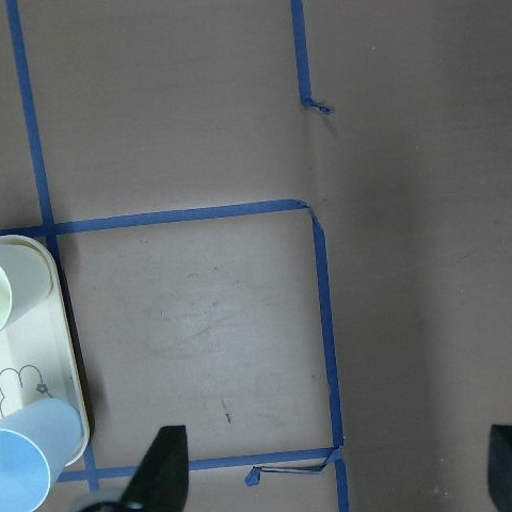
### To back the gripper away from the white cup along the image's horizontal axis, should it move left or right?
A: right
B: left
A

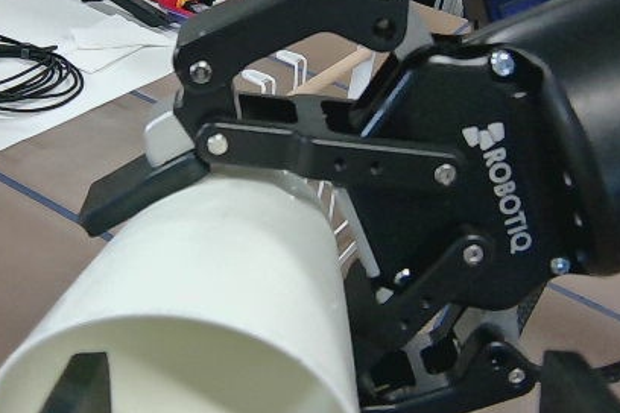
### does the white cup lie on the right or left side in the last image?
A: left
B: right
A

